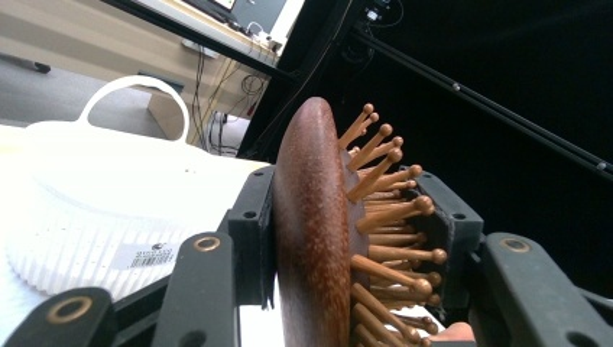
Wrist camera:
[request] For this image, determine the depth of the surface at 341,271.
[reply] 0.07 m
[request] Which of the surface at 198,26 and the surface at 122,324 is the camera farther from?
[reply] the surface at 198,26
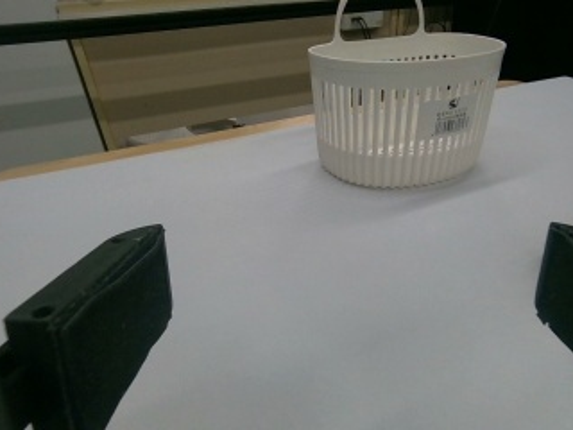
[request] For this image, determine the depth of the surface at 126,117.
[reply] 1.38 m
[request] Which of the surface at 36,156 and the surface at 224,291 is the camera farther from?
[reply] the surface at 36,156
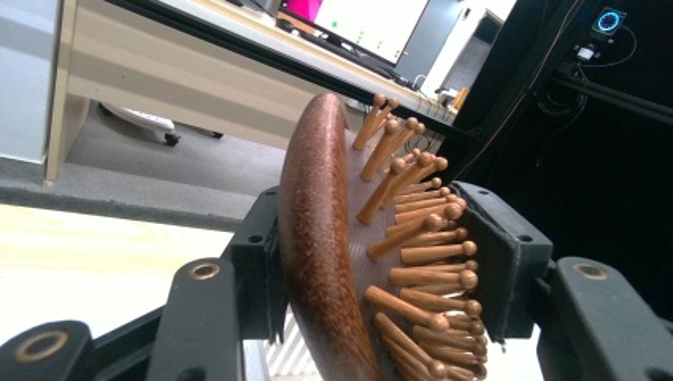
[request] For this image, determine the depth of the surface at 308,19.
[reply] 1.49 m
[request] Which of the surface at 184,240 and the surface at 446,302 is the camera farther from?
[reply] the surface at 184,240
